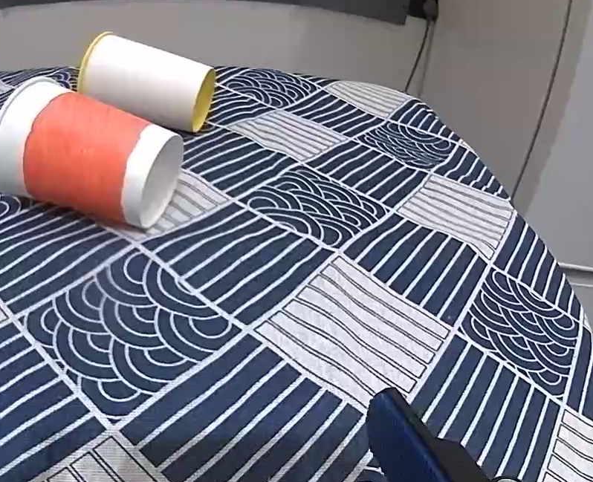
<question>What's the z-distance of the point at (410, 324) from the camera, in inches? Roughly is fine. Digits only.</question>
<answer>9</answer>
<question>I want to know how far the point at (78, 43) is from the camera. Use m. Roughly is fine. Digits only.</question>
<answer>0.87</answer>
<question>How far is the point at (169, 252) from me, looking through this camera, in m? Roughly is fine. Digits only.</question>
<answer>0.23</answer>
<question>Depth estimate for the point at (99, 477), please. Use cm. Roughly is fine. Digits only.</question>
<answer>13</answer>
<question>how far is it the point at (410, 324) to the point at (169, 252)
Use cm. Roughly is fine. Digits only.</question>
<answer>13</answer>
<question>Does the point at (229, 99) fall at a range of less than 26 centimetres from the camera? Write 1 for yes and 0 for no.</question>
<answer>0</answer>
